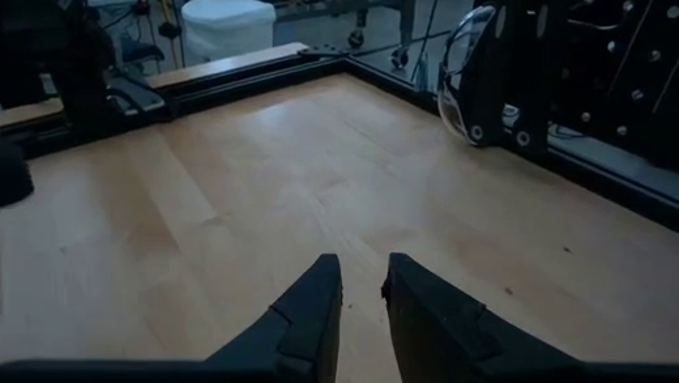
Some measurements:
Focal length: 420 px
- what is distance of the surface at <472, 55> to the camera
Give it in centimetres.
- It's roughly 40.8 centimetres from the lens.
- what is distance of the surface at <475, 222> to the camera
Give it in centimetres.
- It's roughly 36.8 centimetres from the lens.
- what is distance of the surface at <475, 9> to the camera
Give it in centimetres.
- It's roughly 41.6 centimetres from the lens.
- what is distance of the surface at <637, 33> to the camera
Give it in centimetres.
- It's roughly 34.5 centimetres from the lens.
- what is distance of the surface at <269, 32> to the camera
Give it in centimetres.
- It's roughly 197.2 centimetres from the lens.
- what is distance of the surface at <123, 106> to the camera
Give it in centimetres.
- It's roughly 52.9 centimetres from the lens.
